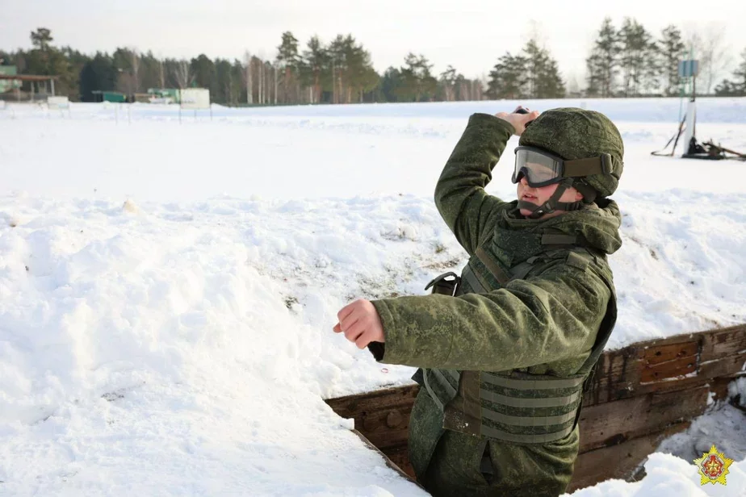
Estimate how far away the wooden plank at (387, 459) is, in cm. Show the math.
Endpoints: (352, 430), (421, 488)
Physical span ≈ 39.3 cm
Span in the image = √((421 - 352)² + (488 - 430)²) = 90 px
Focal length ≈ 650 px
Depth = focal length × physical span / span in the image = 650 × 39.3 / 90 = 283.8 cm
